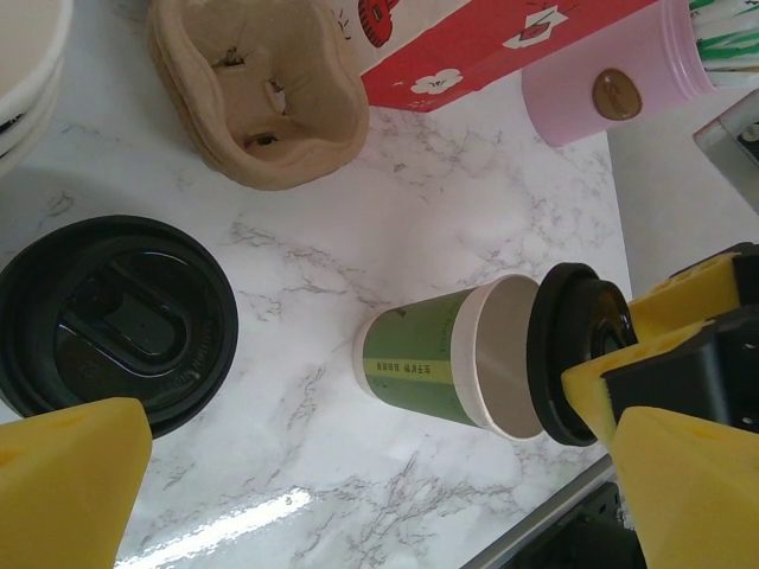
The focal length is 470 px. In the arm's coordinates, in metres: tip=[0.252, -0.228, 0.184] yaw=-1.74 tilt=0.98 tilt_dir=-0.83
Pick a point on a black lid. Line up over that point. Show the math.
Black lid: at (581, 320)
Where the gripper would land: (183, 399)
Error right in the picture ≈ 0.133 m
Error up in the picture ≈ 0.035 m
Picture right, in the arm's axes = (cos(yaw), sin(yaw)) = (cos(-1.74), sin(-1.74)) = (-0.168, -0.986)
Picture up, in the arm's axes = (-sin(yaw), cos(yaw)) = (0.986, -0.168)
Move = error right × picture right + error up × picture up = 0.133 × (-0.168, -0.986) + 0.035 × (0.986, -0.168) = (0.012, -0.137) m
Target = tip + move = (0.252, -0.228) + (0.012, -0.137) = (0.264, -0.365) m
Length of the move = √(0.012² + (-0.137)²) = 0.138 m
Lined up already (within 0.02 m)? 0.138 ≥ 0.02, so no
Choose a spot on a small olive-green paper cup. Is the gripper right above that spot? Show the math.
Small olive-green paper cup: at (444, 356)
Where the gripper would land: (183, 399)
Error right in the picture ≈ 0.114 m
Error up in the picture ≈ 0.021 m
Picture right, in the arm's axes = (cos(yaw), sin(yaw)) = (cos(-1.74), sin(-1.74)) = (-0.168, -0.986)
Picture up, in the arm's axes = (-sin(yaw), cos(yaw)) = (0.986, -0.168)
Move = error right × picture right + error up × picture up = 0.114 × (-0.168, -0.986) + 0.021 × (0.986, -0.168) = (0.002, -0.116) m
Target = tip + move = (0.252, -0.228) + (0.002, -0.116) = (0.254, -0.344) m
Length of the move = √(0.002² + (-0.116)²) = 0.116 m
Lined up (within 0.02 m)? 0.116 ≥ 0.02, so no
